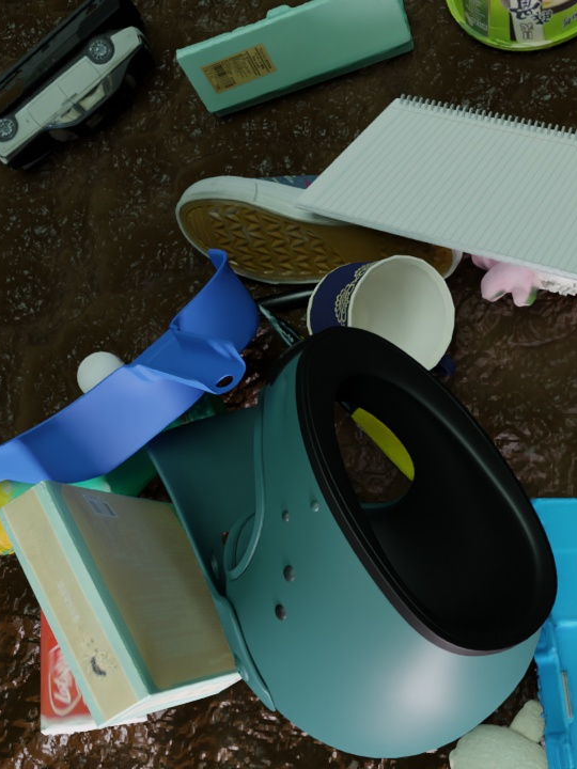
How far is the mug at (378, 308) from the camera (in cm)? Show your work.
Edges: (313, 289), (454, 332)
Real size ≈ 10.8 cm
Size in the image = √((454 − 313)² + (332 − 289)²) = 147 px
Focal length ≈ 980 px
Depth = focal length × real size / size in the image = 980 × 10.8 / 147 = 72.0 cm
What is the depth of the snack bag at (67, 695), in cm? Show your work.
Edges: (40, 615), (147, 719)
Real size ≈ 11.2 cm
Size in the image = √((147 − 40)² + (719 − 615)²) = 149 px
Depth = focal length × real size / size in the image = 980 × 11.2 / 149 = 73.7 cm
